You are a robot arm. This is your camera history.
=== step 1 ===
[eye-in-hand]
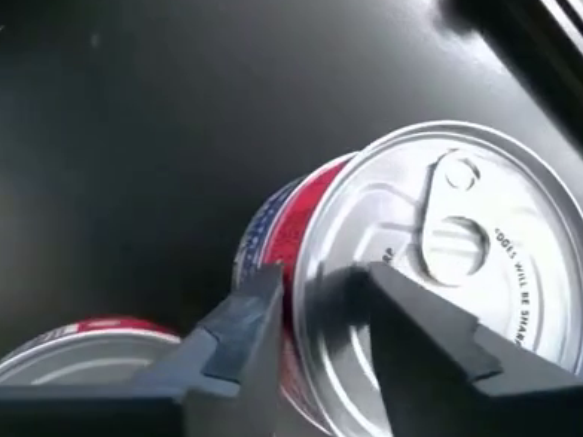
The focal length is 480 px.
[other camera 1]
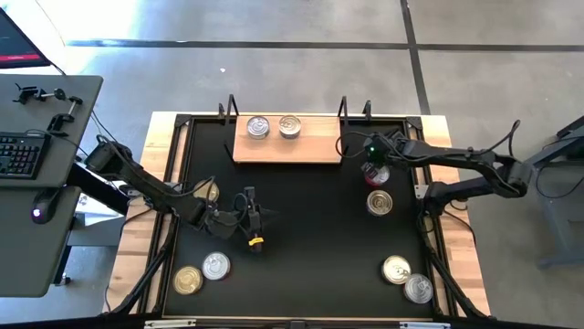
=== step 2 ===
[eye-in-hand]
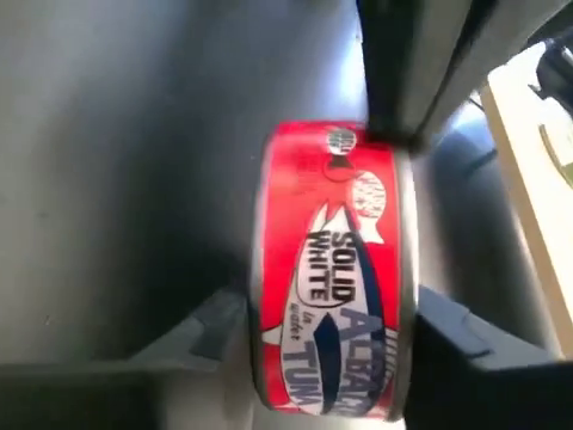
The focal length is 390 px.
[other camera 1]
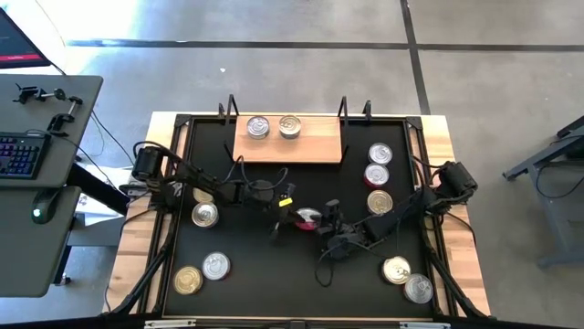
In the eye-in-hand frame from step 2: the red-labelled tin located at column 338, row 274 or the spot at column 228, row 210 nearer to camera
The red-labelled tin located at column 338, row 274.
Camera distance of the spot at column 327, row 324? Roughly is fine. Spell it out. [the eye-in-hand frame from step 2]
Eight centimetres.
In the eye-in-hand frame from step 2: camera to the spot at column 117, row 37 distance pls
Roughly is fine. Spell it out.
Sixteen centimetres.
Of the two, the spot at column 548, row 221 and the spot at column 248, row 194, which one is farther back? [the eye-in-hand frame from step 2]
The spot at column 548, row 221.
